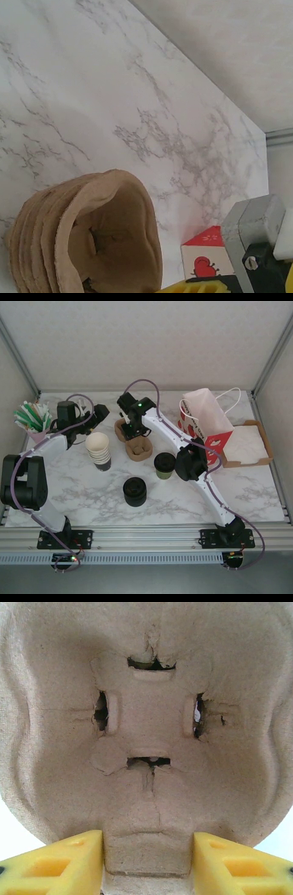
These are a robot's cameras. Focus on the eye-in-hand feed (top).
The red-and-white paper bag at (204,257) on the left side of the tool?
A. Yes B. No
B

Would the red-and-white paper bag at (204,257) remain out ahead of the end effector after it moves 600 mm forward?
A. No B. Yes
A

